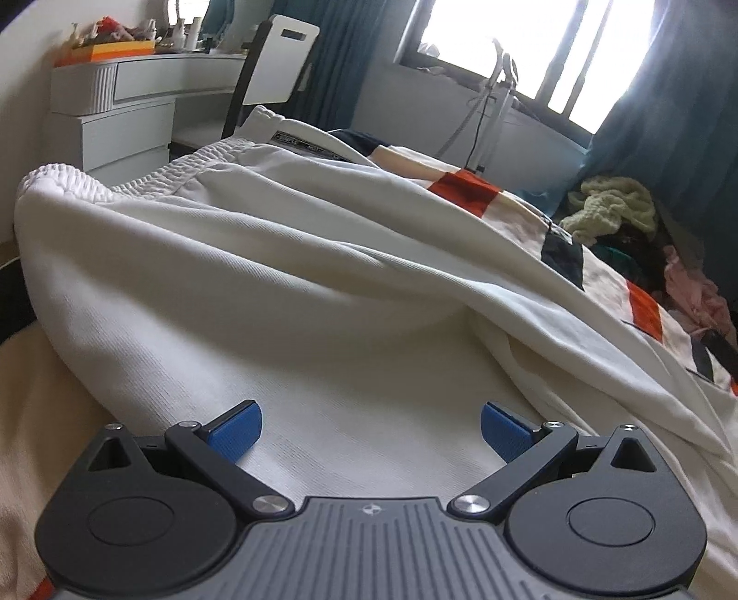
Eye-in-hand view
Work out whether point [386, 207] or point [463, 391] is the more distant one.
Point [386, 207].

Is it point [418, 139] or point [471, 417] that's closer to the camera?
Point [471, 417].

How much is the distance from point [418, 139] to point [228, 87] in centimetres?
Approximately 98.6 centimetres.

